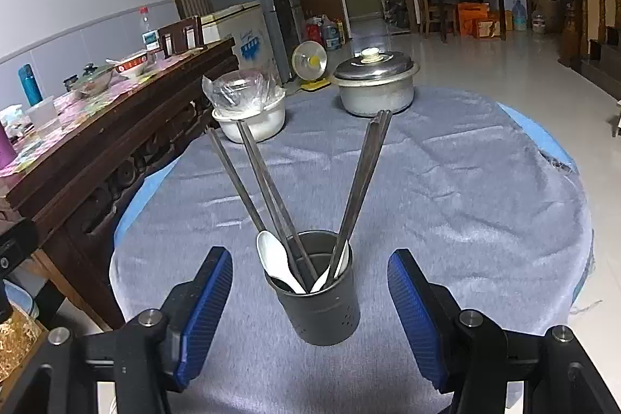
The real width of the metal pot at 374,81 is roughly 19.2 cm.
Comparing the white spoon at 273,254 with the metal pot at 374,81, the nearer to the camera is the white spoon.
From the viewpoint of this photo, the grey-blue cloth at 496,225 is 39.1 cm away.
